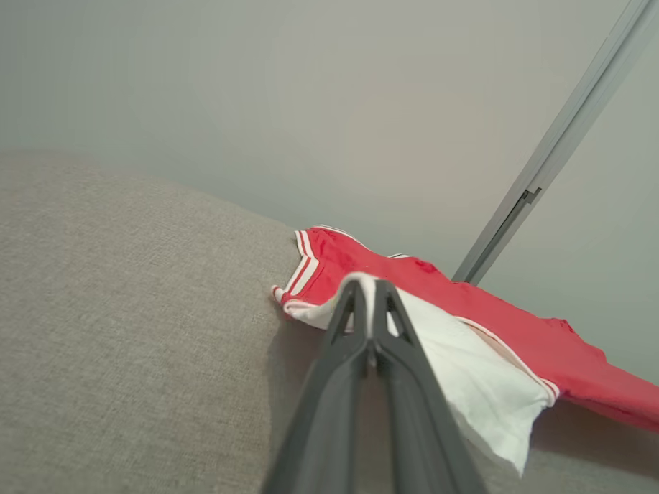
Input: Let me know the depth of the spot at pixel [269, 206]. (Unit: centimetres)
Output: 72.7 cm
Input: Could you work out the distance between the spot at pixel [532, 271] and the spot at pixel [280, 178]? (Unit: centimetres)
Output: 57.3 cm
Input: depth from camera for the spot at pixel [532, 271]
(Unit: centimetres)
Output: 72.7 cm
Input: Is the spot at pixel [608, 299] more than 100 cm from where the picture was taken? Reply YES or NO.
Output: NO
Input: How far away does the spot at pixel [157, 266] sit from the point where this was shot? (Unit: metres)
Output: 0.272 m
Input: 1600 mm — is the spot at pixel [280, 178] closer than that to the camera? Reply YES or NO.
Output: YES
